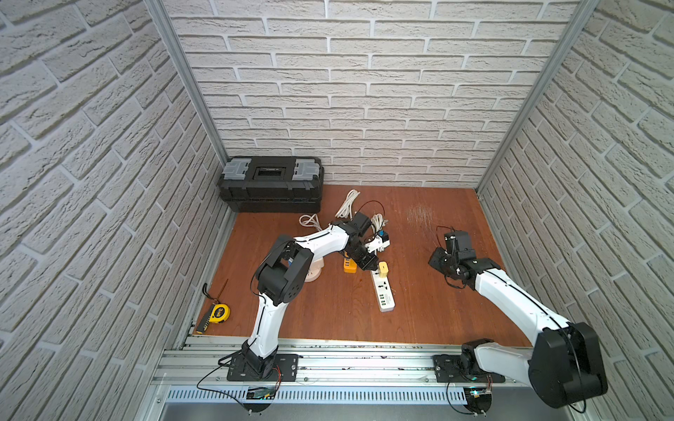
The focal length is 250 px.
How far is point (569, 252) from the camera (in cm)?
76.5
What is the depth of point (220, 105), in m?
0.950
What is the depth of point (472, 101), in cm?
94.3
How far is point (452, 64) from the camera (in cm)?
84.1
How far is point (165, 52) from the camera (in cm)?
77.1
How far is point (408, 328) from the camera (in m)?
0.835
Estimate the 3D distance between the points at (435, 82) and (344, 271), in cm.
74.7
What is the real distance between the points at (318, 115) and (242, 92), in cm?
28.2
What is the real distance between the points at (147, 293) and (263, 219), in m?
0.488
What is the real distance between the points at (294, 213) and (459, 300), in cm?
73.3
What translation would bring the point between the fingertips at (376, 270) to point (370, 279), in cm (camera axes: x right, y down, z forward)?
-1.8, 3.7, 0.8
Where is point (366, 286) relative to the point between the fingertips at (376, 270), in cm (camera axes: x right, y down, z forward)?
-3.4, 5.9, 0.3
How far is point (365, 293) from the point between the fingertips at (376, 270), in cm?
9.1
